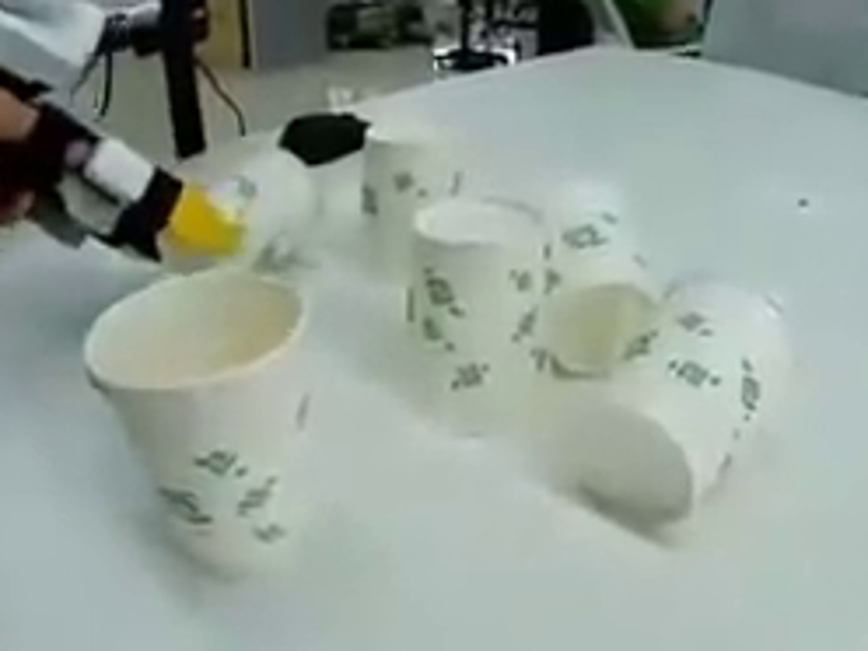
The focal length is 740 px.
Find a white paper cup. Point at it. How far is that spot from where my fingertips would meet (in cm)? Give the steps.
Where the fingertips would meet: pixel (527, 640), depth ≈ 12.8 cm
White paper cup: pixel (652, 442), depth ≈ 24.5 cm
Forward = object depth − fingertip depth = 24.5 − 12.8 = 11.7 cm
Right of the fingertips ≈ 5.2 cm
Down from the fingertips ≈ -2.0 cm
Total distance = √(forward² + right² + down²) = √(11.7² + 5.2² + (-2.0)²) = 13.0 cm
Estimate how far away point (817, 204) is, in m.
0.57
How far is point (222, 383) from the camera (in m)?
0.20
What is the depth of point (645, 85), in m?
0.93
